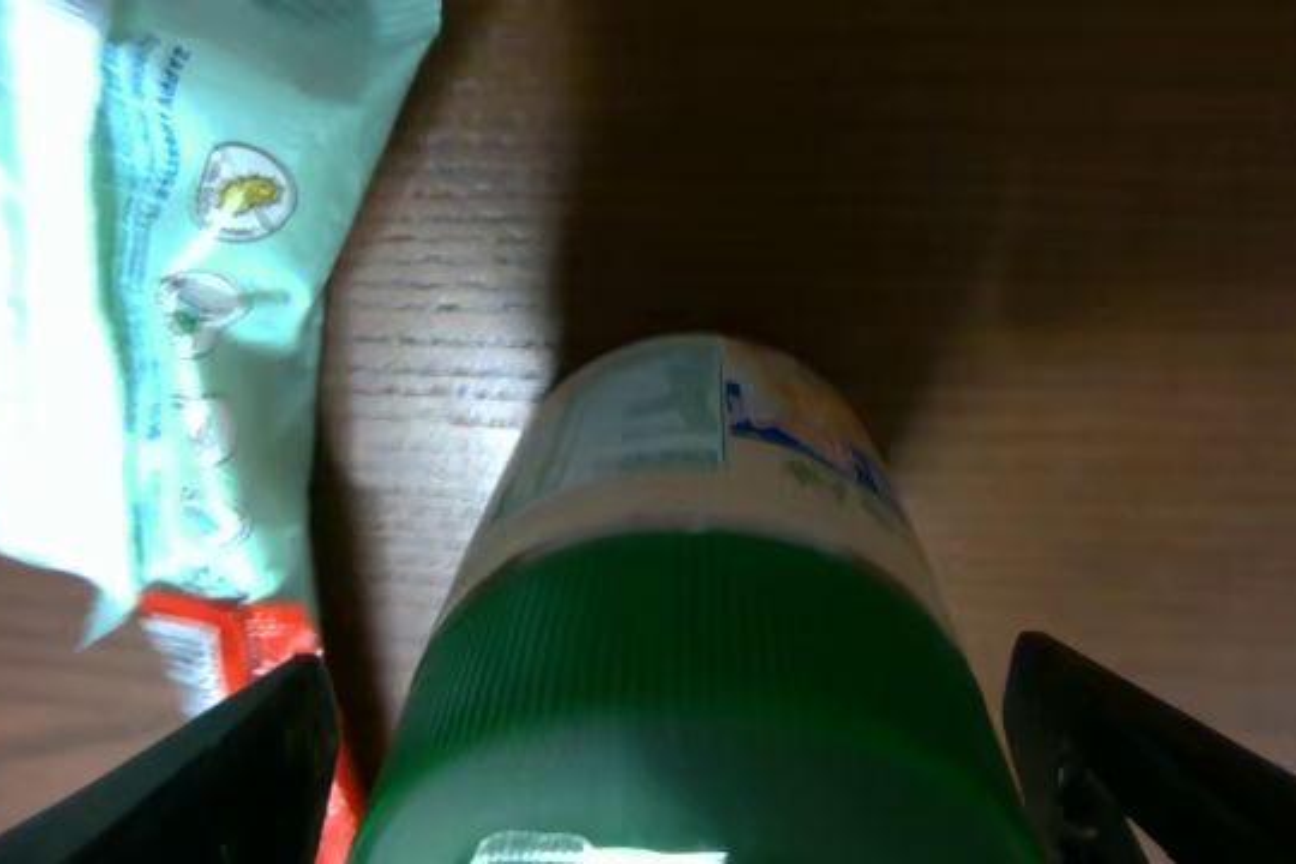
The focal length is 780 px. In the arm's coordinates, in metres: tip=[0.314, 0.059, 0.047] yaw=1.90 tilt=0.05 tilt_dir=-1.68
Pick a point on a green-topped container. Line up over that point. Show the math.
Green-topped container: at (694, 694)
Going straight down, the gripper lands at: (667, 494)
Offset right in the image ≈ 0.004 m
Offset up in the image ≈ 0.025 m, after correcting for the viewing angle (in raw pixels, the point is below the landing spot)
Image right, in the arm's axes = (cos(yaw), sin(yaw)) = (cos(1.90), sin(1.90)) = (-0.323, 0.946)
Image up, in the arm's axes = (-sin(yaw), cos(yaw)) = (-0.946, -0.323)
Move = offset right × image right + offset up × image up = 0.004 × (-0.323, 0.946) + 0.025 × (-0.946, -0.323) = (-0.025, -0.004) m
New position = tip + move = (0.314, 0.059) + (-0.025, -0.004) = (0.289, 0.055) m
Length of the move = √((-0.025)² + (-0.004)²) = 0.025 m
Lined up to begin with (within 0.02 m)? 0.025 ≥ 0.02, so no
